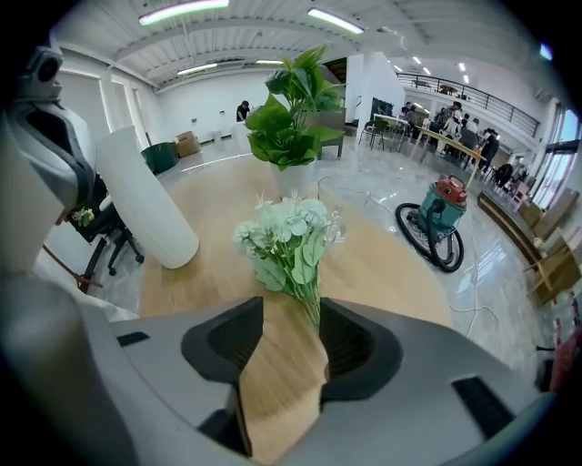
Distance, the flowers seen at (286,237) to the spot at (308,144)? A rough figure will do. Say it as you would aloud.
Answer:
twenty centimetres
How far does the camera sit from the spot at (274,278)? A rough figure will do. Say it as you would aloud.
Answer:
nineteen centimetres
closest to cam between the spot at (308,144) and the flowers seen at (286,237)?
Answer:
the flowers seen at (286,237)
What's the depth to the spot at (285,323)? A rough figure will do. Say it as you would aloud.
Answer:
sixteen centimetres
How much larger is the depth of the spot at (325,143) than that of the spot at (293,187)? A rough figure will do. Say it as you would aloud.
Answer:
one hundred forty-two centimetres
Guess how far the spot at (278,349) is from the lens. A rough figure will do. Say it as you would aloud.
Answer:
thirteen centimetres
